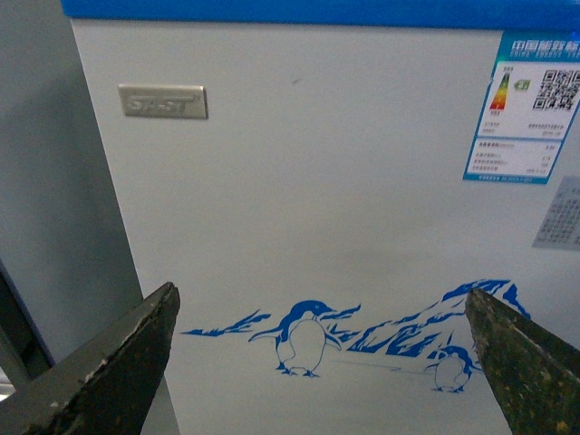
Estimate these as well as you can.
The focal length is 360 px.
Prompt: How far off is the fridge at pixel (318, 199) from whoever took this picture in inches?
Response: 12.3 inches.

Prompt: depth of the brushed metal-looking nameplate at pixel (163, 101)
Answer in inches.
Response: 11.1 inches.

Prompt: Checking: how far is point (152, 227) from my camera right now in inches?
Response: 13.8 inches.

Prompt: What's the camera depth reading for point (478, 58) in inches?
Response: 9.6 inches.

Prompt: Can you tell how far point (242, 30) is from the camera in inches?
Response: 9.9 inches.

